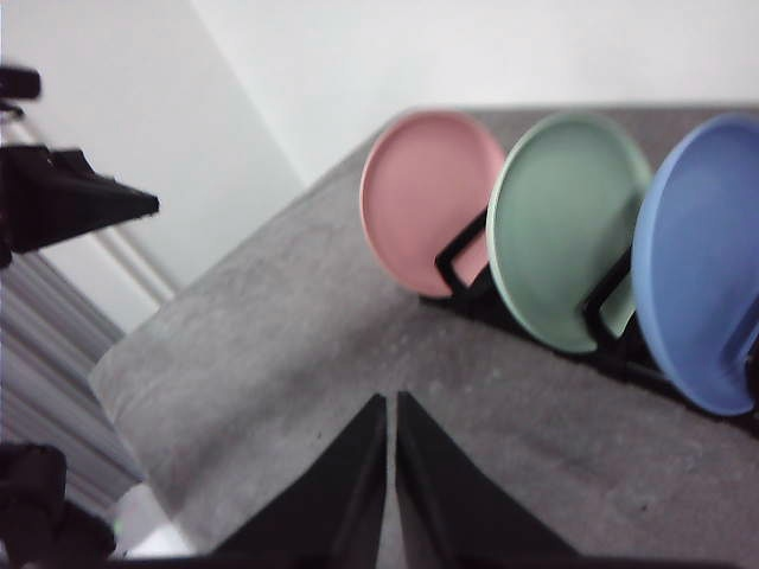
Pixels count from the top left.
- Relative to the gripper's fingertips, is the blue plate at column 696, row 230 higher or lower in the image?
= higher
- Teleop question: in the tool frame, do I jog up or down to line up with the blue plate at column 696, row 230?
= down
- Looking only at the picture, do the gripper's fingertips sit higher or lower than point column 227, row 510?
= higher
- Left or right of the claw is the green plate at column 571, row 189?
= right
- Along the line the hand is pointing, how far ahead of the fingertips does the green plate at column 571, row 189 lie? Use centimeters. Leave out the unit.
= 35.1
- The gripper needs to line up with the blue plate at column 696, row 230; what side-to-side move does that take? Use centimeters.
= right by 21.1
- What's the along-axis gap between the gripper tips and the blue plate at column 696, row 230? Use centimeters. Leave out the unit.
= 25.3
